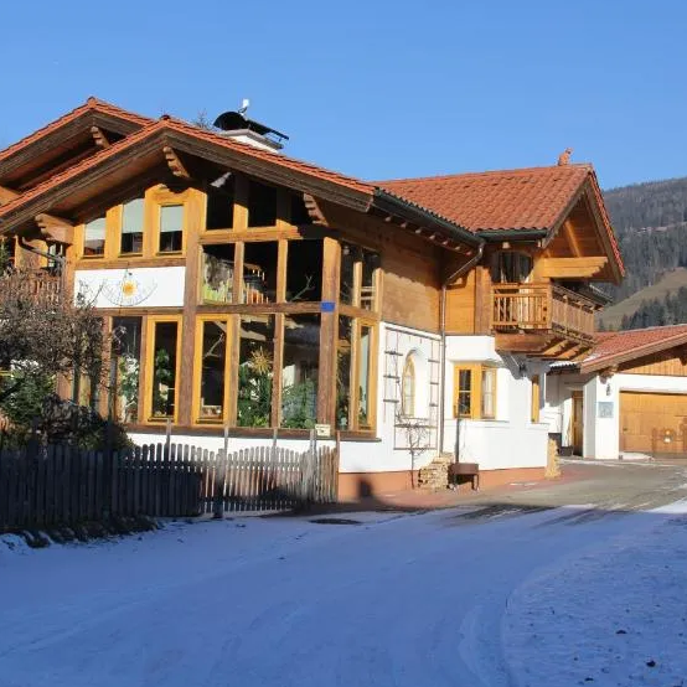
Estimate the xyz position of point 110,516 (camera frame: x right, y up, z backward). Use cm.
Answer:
(-290, -216, -1372)

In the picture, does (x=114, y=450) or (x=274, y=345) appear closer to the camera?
(x=114, y=450)

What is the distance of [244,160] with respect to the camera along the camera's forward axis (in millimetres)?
19567

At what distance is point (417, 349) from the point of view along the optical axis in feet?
72.7

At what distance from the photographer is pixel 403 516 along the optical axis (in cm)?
1652

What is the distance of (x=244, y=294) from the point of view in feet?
67.7

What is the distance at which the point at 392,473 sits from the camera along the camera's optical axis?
2093 cm

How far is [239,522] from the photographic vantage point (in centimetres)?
1509

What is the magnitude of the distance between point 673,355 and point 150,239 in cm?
1975

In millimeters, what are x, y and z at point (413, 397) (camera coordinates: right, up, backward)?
(1419, -1093, -22318)

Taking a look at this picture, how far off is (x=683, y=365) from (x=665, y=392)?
111 centimetres

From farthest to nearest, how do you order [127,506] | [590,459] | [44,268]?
[590,459], [44,268], [127,506]

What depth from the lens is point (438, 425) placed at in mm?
22962

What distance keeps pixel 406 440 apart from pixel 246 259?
4690mm

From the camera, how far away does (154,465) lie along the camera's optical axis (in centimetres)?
1476

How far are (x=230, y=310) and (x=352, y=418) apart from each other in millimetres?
3070

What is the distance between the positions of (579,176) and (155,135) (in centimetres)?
934

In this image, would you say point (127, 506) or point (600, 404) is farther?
point (600, 404)

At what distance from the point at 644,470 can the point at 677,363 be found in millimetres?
8350

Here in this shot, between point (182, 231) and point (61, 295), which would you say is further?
point (182, 231)

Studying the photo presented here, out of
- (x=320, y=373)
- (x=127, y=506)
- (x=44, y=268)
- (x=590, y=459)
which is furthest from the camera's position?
(x=590, y=459)

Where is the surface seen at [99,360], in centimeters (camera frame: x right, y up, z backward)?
(-337, -23, -1521)

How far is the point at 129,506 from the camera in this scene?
14.3 m
